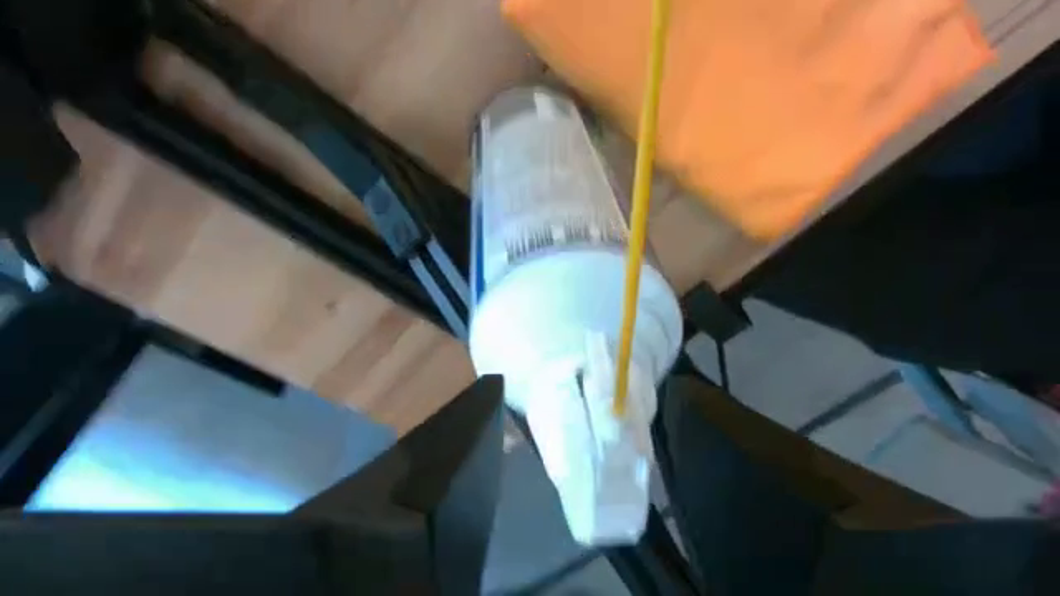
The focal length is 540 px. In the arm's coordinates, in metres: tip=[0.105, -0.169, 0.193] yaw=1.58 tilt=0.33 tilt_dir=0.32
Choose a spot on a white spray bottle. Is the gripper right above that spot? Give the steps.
White spray bottle: pixel (563, 315)
Spot straight below the gripper: (528, 163)
Offset right in the picture: about 0.003 m
Offset up in the picture: about -0.014 m
Picture right, in the arm's axes = (cos(yaw), sin(yaw)) = (cos(1.58), sin(1.58)) = (-0.009, 1.000)
Picture up, in the arm's axes = (-sin(yaw), cos(yaw)) = (-1.000, -0.009)
Move = offset right * picture right + offset up * picture up = 0.003 * (-0.009, 1.000) + (-0.014) * (-1.000, -0.009) = (0.014, 0.003) m
Goal = tip + move = (0.105, -0.169) + (0.014, 0.003) = (0.119, -0.166) m
Length of the move = sqrt(0.014^2 + 0.003^2) = 0.014 m
Lined up (within 0.02 m)? 0.014 < 0.02, so yes
